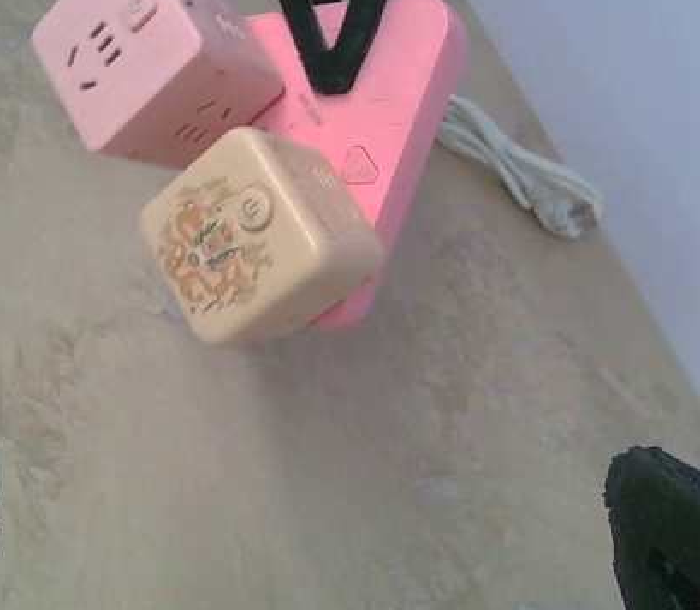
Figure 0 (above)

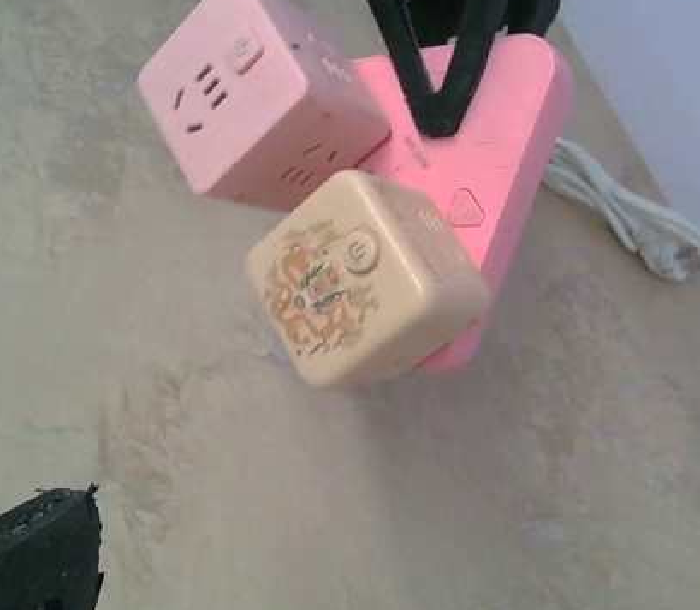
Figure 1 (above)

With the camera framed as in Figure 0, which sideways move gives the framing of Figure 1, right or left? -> Left.
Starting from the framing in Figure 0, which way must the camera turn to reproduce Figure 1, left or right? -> Left.
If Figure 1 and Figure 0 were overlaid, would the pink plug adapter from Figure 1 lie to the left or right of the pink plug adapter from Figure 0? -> Right.
